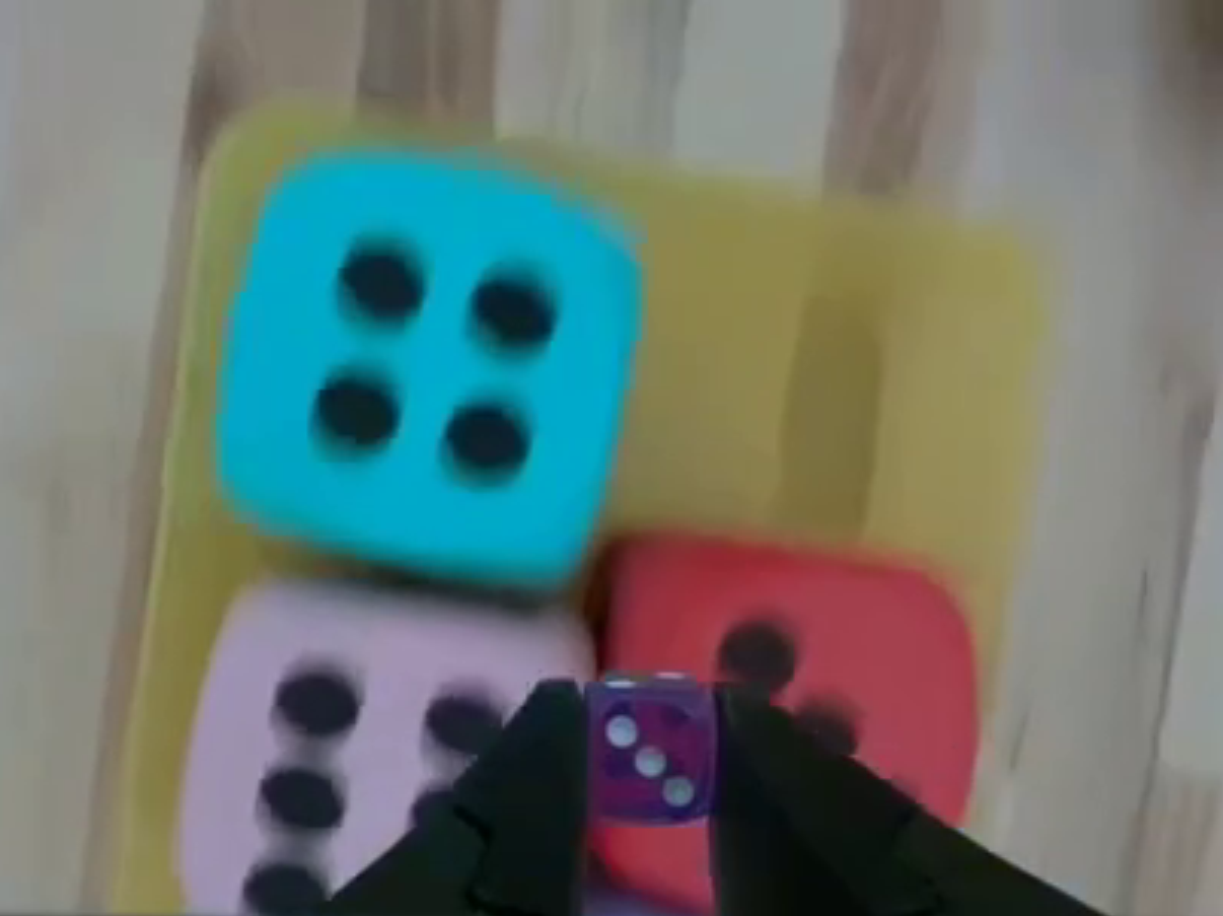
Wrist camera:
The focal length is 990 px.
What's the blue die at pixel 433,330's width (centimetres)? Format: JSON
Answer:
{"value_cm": 7.8}
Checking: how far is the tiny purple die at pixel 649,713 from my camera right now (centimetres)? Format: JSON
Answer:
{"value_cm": 10.3}
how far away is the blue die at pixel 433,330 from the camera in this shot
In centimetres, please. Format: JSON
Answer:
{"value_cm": 19.0}
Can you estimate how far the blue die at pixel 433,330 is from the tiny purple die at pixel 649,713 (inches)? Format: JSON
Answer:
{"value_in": 4.3}
